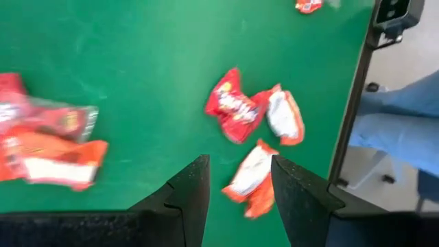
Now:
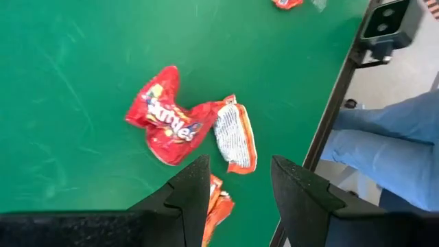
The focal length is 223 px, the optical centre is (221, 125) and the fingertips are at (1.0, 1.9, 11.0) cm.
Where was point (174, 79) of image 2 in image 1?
[238, 77]
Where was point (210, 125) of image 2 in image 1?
[265, 109]
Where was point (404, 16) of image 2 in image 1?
[409, 2]
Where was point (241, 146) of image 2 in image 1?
[290, 122]
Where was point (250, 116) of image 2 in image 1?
[295, 98]
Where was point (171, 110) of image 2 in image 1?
[239, 99]
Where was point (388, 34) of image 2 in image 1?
[397, 18]
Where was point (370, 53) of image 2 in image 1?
[383, 36]
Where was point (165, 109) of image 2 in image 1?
[236, 99]
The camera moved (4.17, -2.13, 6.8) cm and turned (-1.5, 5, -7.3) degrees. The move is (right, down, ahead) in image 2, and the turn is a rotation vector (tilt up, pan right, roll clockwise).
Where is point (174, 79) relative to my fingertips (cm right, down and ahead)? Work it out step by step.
Match in image 1: (238, 77)
Lens distortion: small
Without the rotation = (238, 77) rotated by (1.5, -5, 7.3) degrees = (225, 72)
Disparity in x = 225 - 174 = 51 px
Pixels from centre = 225 - 221 = 4 px
Depth = (focal length * move right - pixels from centre * move ahead) / disparity = (223 * 4.17 - 4 * 6.8) / 51 = (929.91 - 27.2) / 51 = 902.71 / 51 = 17.7 cm
Right of the camera = (x - centre x) * depth / focal length = (174 - 221) * 17.7 / 223 = -3.7 cm
Down from the camera = (y - centre y) * depth / focal length = (79 - 125) * 17.7 / 223 = -3.7 cm
Offset = (right, down, depth) - fingertips = (-3.7, -3.7, 17.7) - (1.0, 1.9, 11.0) = (-4.7, -5.6, 6.7) cm
Would the fingertips close on that exact spot? no
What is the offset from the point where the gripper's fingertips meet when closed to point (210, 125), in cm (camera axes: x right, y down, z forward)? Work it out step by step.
Match in image 1: (265, 109)
Lens distortion: small
Without the rotation = (265, 109) rotated by (1.5, -5, 7.3) degrees = (247, 108)
Disparity in x = 247 - 210 = 37 px
Pixels from centre = 247 - 221 = 26 px
Depth = (focal length * move right - pixels from centre * move ahead) / disparity = (223 * 4.17 - 26 * 6.8) / 37 = (929.91 - 176.8) / 37 = 753.11 / 37 = 20.4 cm
Right of the camera = (x - centre x) * depth / focal length = (210 - 221) * 20.4 / 223 = -1.0 cm
Down from the camera = (y - centre y) * depth / focal length = (125 - 125) * 20.4 / 223 = 0.0 cm
Offset = (right, down, depth) - fingertips = (-1.0, 0.0, 20.4) - (1.0, 1.9, 11.0) = (-2.0, -1.9, 9.4) cm
Would the fingertips close on that exact spot? no
